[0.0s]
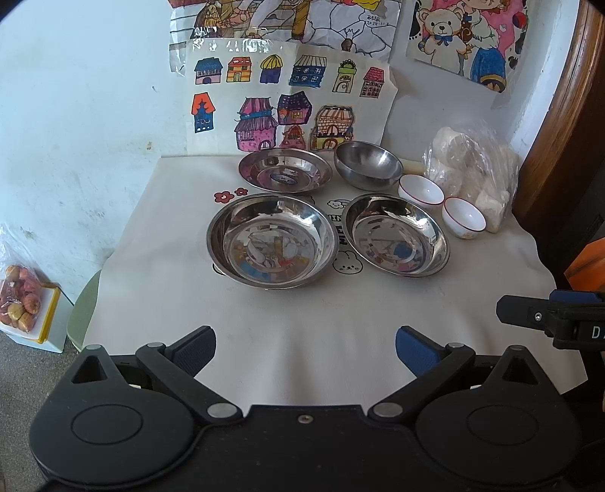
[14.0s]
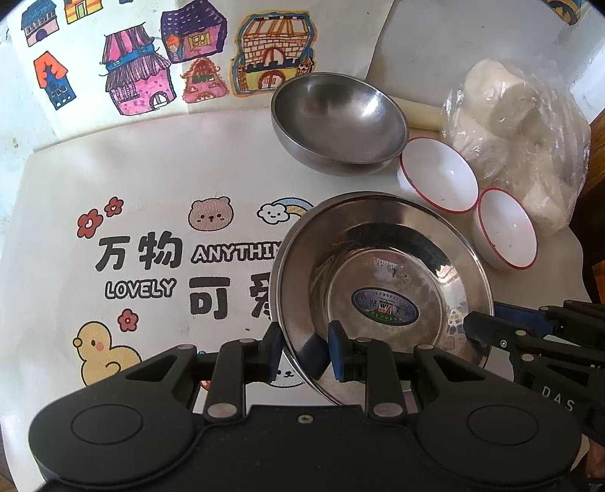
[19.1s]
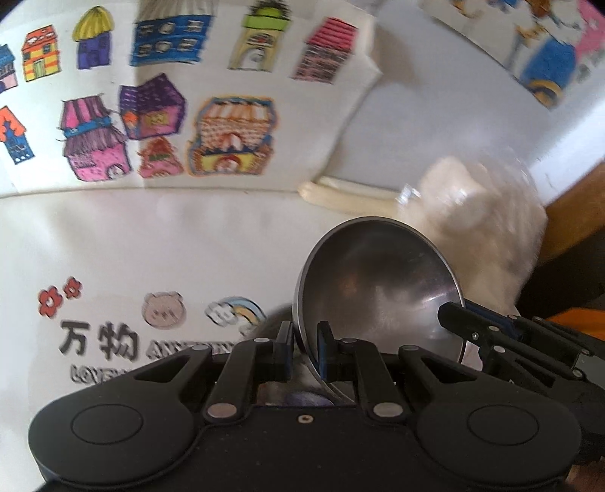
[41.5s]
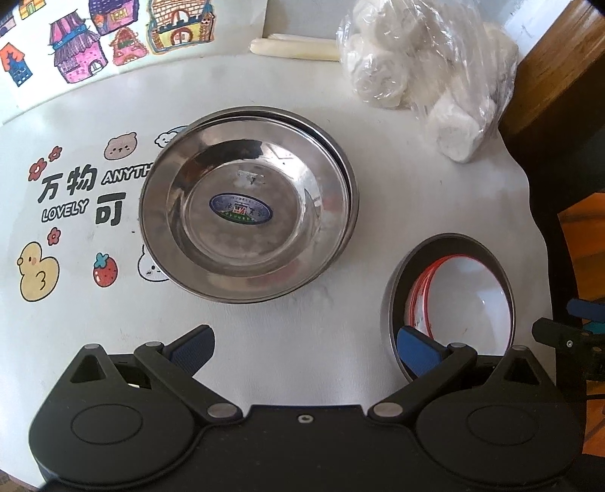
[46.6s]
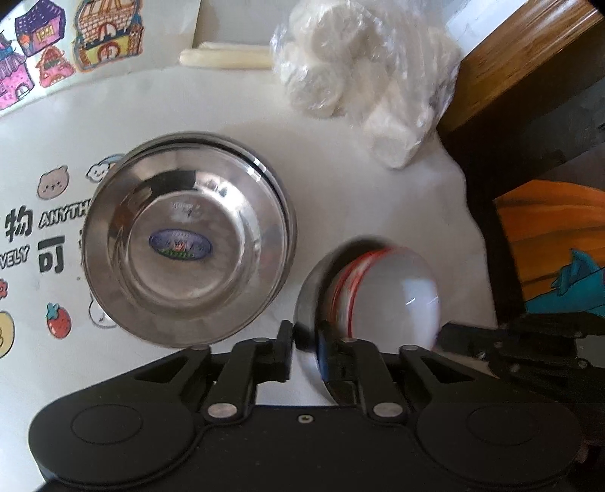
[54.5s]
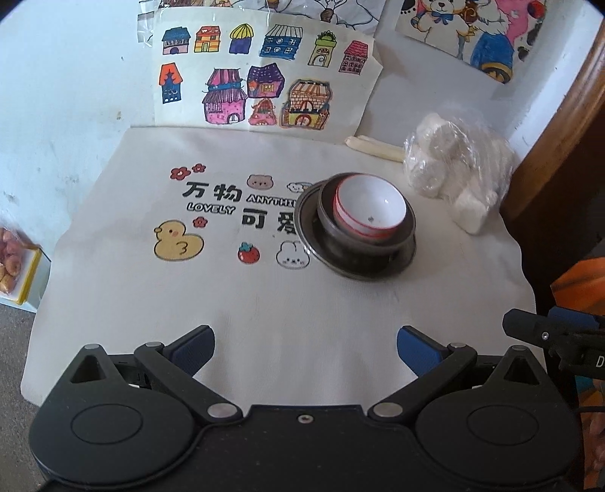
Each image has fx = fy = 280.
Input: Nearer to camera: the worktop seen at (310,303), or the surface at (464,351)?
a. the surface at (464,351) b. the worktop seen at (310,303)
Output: a
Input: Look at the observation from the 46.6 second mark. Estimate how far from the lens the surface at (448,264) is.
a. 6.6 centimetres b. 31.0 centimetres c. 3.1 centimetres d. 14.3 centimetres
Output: b
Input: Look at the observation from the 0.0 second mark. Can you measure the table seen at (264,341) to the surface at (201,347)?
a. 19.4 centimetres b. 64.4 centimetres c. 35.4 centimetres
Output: a
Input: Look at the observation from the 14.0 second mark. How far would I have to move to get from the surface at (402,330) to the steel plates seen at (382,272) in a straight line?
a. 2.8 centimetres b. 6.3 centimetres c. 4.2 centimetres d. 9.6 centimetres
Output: c
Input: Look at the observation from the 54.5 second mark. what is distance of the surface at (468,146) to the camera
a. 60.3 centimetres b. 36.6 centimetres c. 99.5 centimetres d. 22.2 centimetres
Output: b
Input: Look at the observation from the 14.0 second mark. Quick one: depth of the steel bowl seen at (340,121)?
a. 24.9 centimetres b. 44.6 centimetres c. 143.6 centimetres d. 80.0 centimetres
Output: a
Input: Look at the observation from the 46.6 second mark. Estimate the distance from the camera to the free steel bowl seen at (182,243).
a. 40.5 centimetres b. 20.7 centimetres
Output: b
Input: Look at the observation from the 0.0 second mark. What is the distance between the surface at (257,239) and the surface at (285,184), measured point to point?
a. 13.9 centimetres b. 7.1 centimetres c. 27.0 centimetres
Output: a
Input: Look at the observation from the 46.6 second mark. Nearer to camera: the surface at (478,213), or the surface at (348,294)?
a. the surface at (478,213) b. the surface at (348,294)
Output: b
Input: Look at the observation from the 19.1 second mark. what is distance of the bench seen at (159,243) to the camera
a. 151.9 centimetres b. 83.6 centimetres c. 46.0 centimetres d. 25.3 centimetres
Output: d
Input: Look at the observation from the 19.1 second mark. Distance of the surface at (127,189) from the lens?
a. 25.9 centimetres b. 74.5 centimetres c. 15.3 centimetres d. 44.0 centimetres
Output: a
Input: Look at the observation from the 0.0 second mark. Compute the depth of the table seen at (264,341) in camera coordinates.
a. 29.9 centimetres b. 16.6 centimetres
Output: a
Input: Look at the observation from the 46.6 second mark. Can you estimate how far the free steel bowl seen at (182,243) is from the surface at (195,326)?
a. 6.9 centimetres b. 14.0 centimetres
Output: a
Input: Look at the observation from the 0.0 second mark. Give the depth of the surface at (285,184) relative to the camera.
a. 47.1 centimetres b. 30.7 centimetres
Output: a
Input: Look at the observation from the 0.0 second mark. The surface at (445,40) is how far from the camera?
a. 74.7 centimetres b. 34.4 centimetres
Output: b
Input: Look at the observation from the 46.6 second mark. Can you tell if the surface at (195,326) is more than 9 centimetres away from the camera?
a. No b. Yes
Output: b
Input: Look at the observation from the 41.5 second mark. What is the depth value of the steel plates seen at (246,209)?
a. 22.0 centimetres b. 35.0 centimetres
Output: a
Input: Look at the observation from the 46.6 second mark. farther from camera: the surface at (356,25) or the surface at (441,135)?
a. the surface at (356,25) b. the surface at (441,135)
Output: b
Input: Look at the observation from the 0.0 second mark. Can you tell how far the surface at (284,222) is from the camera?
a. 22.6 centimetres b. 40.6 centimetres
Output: b
